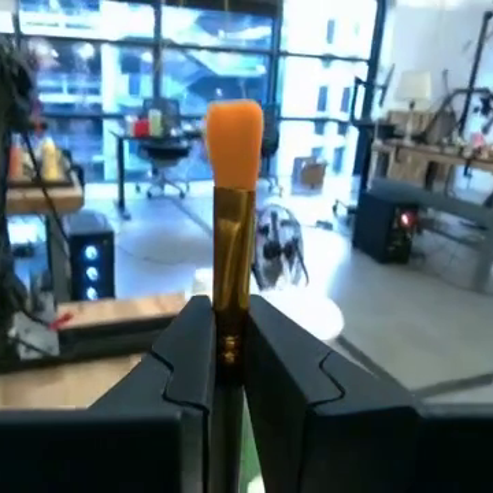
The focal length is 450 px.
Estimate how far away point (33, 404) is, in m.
0.528
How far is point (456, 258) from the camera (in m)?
3.164
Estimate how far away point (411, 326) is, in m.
2.428
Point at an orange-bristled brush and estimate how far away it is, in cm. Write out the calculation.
Pixel: (233, 118)
Endpoints: (234, 102), (234, 363)
Apparent size = 363 - 102 = 261 px
Real size ~ 5.2 cm
Distance = focal length * real size / apparent size = 450 * 5.2 / 261 = 9.0 cm
